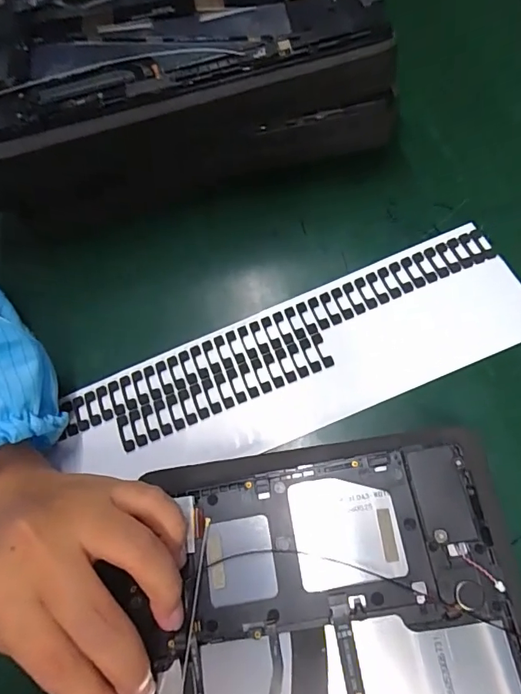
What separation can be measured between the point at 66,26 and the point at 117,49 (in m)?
0.043

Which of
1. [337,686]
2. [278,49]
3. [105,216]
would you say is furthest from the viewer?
[105,216]

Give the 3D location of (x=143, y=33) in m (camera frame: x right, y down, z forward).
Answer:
(-0.059, -0.160, 0.245)

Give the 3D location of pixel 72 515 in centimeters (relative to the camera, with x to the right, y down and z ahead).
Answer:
(-7.1, 6.4, 17.8)

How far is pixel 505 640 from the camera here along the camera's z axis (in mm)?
165

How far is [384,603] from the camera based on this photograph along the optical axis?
17.7 cm

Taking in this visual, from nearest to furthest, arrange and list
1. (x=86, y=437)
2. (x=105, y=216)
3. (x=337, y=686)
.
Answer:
(x=337, y=686)
(x=86, y=437)
(x=105, y=216)

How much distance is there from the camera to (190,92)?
22.9 cm

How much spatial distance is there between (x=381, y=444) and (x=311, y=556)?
0.055 metres

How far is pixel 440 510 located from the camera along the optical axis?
0.608 feet

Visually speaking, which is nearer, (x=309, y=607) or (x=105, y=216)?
(x=309, y=607)

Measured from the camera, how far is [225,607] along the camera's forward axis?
0.610 feet

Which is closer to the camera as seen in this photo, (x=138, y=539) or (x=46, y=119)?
(x=138, y=539)

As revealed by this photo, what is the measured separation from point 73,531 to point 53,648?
3.8cm

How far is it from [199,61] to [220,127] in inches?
1.20

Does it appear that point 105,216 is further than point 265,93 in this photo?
Yes

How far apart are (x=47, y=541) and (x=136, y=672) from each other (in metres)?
0.055

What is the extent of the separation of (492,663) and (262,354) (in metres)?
0.161

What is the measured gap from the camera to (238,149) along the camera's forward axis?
0.835 feet

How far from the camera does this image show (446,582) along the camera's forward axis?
0.571ft

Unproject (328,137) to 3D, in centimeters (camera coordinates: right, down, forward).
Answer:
(3.7, -11.2, 25.4)

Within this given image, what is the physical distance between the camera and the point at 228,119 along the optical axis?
9.38 inches

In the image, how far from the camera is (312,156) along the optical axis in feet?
0.865
